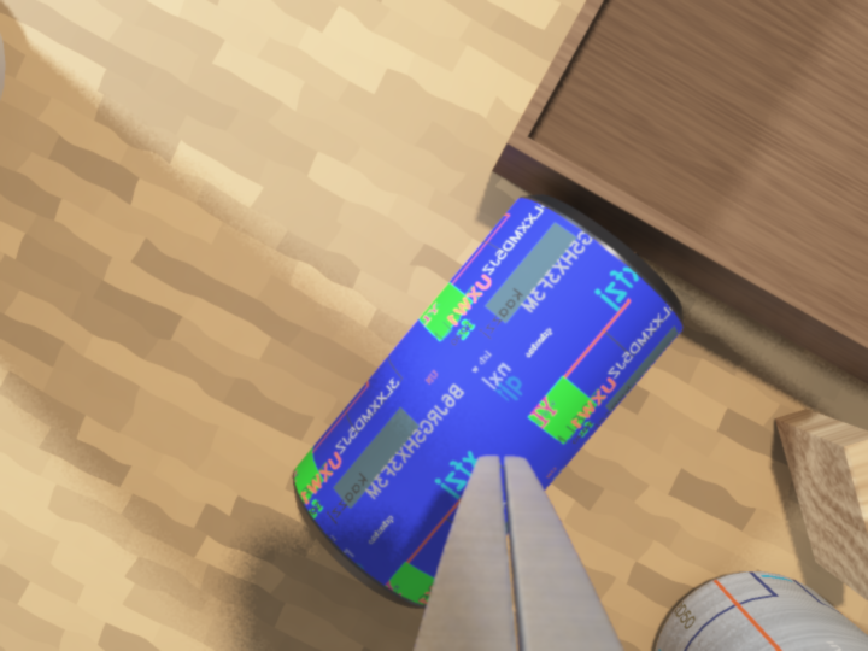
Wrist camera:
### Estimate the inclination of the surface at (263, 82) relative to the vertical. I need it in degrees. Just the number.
90

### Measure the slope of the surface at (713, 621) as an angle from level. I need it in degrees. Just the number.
90

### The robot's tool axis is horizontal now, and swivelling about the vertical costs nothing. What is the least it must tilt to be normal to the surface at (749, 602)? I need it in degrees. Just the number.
0

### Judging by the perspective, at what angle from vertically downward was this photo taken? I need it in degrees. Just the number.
4

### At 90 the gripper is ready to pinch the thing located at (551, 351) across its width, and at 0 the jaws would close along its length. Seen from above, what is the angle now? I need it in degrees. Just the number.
52

